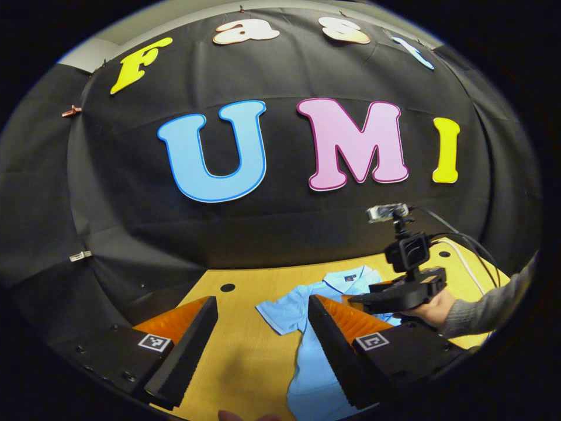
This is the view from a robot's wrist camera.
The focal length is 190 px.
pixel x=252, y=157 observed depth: 0.521 m
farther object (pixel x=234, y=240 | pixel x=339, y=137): pixel x=234, y=240
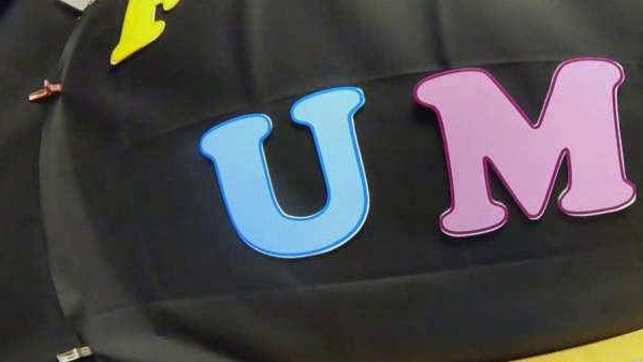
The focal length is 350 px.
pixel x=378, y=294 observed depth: 0.582 m
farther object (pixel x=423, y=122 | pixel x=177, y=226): pixel x=177, y=226
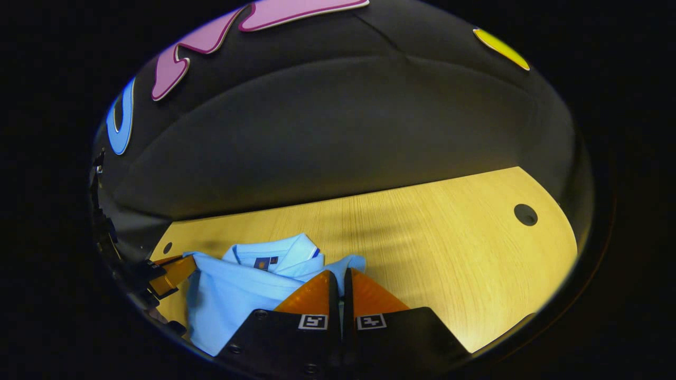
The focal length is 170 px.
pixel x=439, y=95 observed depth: 0.142 m
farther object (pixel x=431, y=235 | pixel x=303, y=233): pixel x=303, y=233
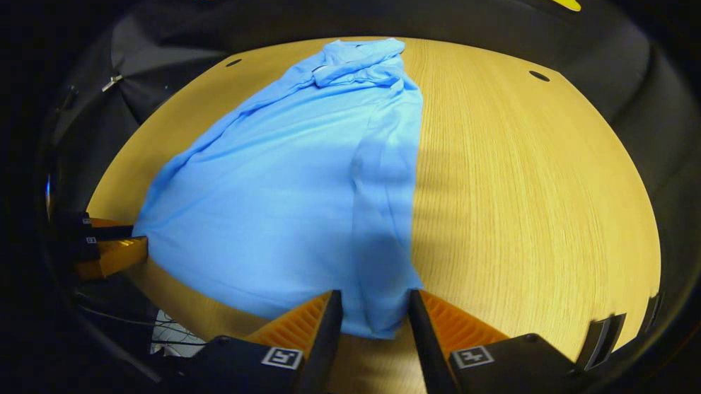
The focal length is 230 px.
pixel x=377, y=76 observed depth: 0.293 m
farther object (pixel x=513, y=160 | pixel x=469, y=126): pixel x=469, y=126
